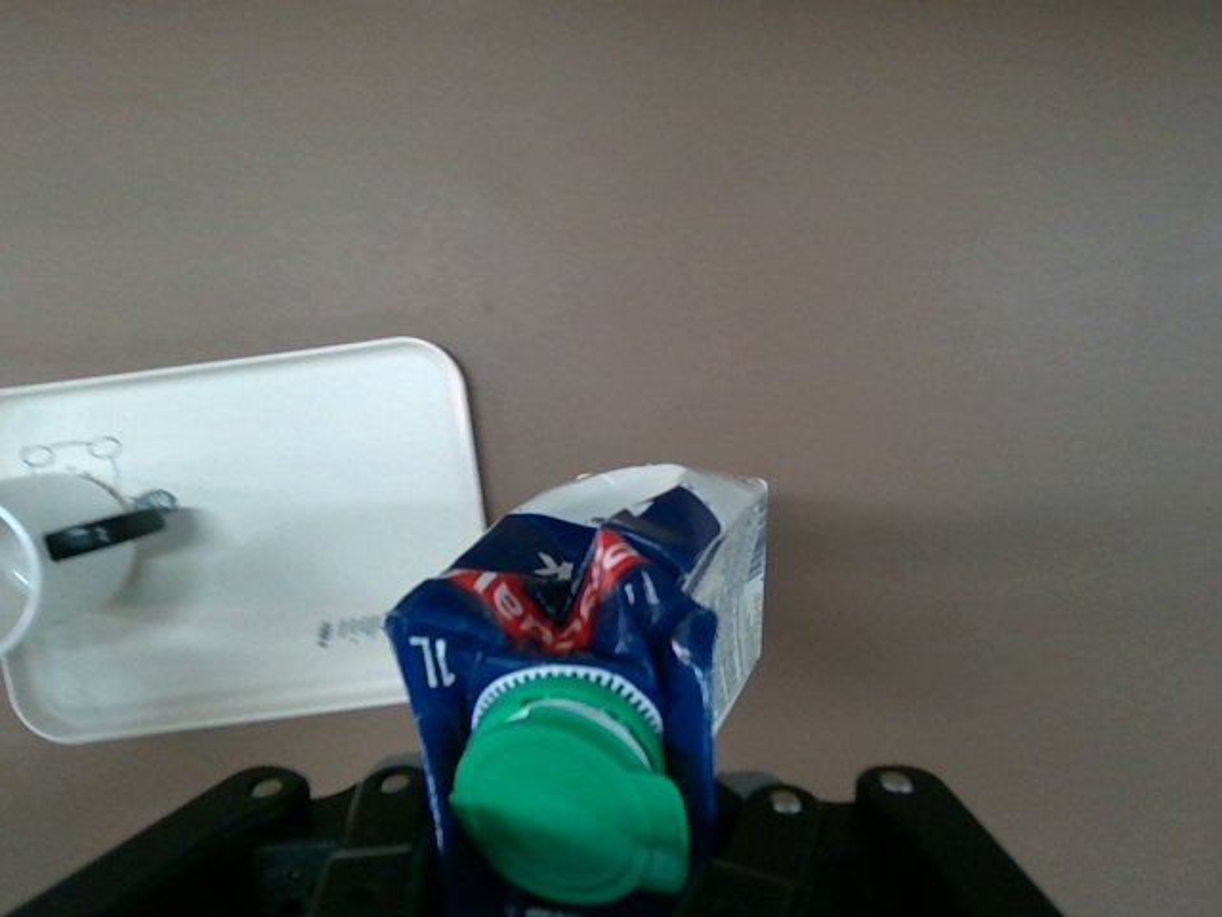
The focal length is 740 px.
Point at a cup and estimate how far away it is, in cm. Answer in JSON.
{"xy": [69, 530], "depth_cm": 38.6}
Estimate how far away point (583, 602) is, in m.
0.12
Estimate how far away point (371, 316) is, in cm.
44.5
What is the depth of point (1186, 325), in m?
0.45
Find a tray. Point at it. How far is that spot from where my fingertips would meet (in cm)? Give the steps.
Where the fingertips would meet: at (567, 730), depth ≈ 16.4 cm
Tray: at (319, 469), depth ≈ 45.3 cm
Ahead = object depth - fingertip depth = 45.3 - 16.4 = 28.9 cm
Right of the fingertips ≈ -17.1 cm
Down from the fingertips ≈ -5.5 cm
Straight-line distance = √(ahead² + right² + down²) = √(28.9² + (-17.1)² + (-5.5)²) = 34.0 cm
